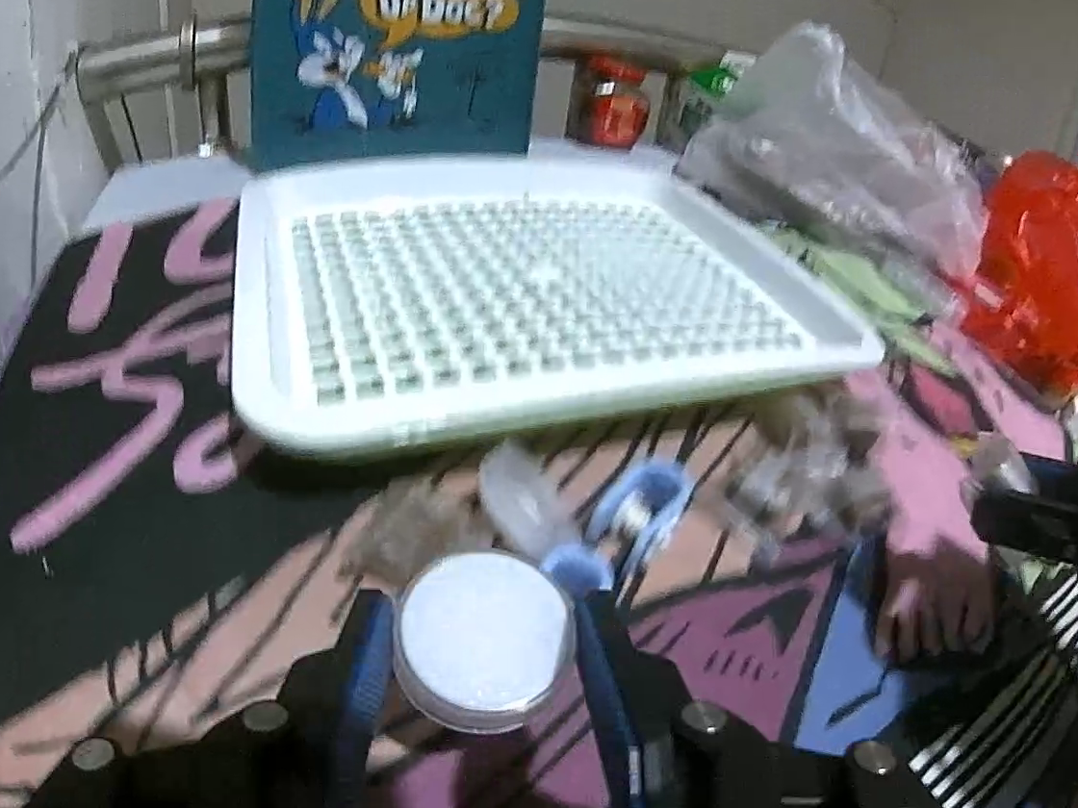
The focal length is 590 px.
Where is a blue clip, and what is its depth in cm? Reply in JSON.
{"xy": [644, 502], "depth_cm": 20.4}
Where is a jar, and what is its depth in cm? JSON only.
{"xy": [606, 112], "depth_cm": 55.0}
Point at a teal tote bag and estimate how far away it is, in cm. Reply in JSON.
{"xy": [397, 3], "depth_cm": 39.3}
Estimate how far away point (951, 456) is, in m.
0.260
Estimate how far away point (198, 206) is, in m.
0.363
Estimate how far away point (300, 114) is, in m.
0.428
